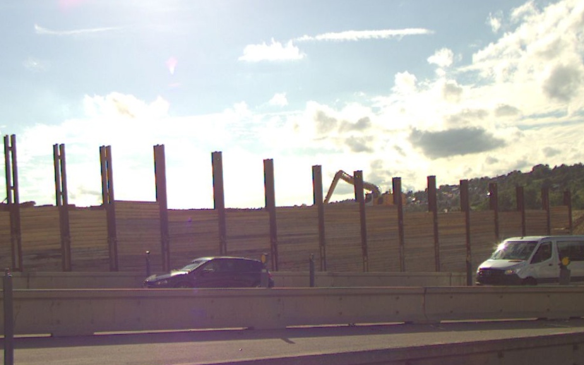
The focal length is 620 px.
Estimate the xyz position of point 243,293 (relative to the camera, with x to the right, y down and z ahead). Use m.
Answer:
(-0.98, 2.15, 12.38)

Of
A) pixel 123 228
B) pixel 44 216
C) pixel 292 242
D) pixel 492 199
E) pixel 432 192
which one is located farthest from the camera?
pixel 492 199

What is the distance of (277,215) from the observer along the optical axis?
101 ft

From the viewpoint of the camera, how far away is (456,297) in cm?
1521

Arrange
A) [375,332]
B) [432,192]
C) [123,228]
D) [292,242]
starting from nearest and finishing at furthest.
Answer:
[375,332], [123,228], [292,242], [432,192]

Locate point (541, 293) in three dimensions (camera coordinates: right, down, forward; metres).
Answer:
(6.11, 2.72, 16.46)

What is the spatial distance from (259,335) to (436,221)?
2963cm

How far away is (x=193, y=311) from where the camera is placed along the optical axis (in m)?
11.8

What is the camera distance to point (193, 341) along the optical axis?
9.82 meters

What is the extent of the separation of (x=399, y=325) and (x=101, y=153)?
52.6 ft

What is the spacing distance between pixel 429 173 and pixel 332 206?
8375mm

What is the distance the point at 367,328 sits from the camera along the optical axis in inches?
485

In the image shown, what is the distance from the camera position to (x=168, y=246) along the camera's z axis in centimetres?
2658

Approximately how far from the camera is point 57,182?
23.6 metres

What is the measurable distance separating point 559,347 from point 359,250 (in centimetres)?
2634

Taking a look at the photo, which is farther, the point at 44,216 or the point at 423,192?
the point at 423,192

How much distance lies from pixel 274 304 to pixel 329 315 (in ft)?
4.32

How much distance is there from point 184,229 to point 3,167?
8216 mm

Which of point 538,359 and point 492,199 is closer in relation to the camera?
point 538,359

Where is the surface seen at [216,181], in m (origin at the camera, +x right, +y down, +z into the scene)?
(-3.52, -0.06, 28.73)

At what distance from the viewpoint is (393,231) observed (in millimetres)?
36382

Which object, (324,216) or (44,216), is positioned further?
(324,216)

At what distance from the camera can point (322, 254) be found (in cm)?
3267
